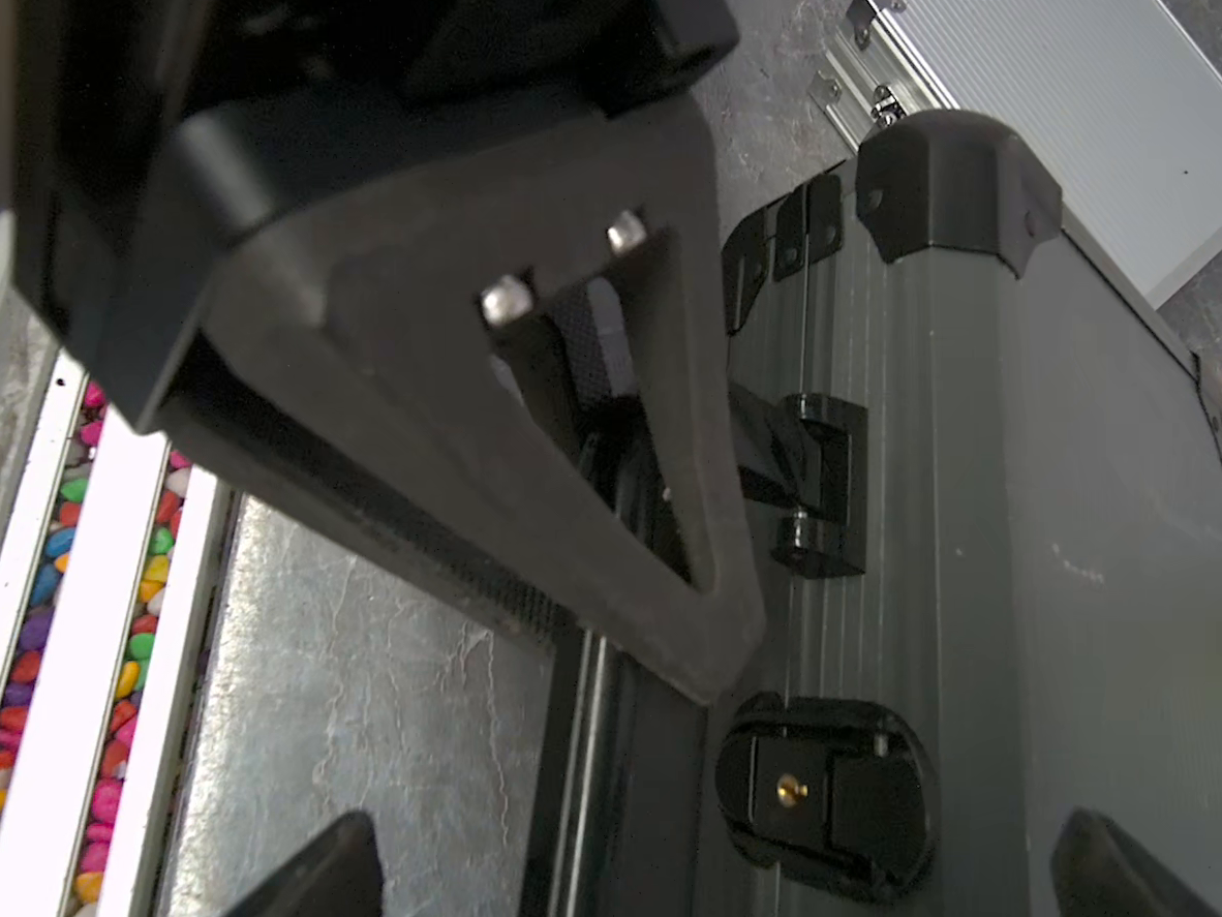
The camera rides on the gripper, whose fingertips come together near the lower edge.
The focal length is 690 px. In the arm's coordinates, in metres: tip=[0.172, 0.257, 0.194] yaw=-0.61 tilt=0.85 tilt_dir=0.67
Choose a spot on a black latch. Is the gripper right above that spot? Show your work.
Black latch: at (823, 767)
Spot straight below the gripper: (567, 775)
Error right in the image ≈ 0.029 m
Error up in the image ≈ 0.009 m
Image right, in the arm's axes = (cos(yaw), sin(yaw)) = (cos(-0.61), sin(-0.61)) = (0.820, -0.573)
Image up, in the arm's axes = (-sin(yaw), cos(yaw)) = (0.573, 0.820)
Move = error right × image right + error up × image up = 0.029 × (0.820, -0.573) + 0.009 × (0.573, 0.820) = (0.029, -0.009) m
Goal = tip + move = (0.172, 0.257) + (0.029, -0.009) = (0.201, 0.248) m
Length of the move = √(0.029² + (-0.009)²) = 0.030 m
Lined up (within 0.02 m)? 0.030 ≥ 0.02, so no
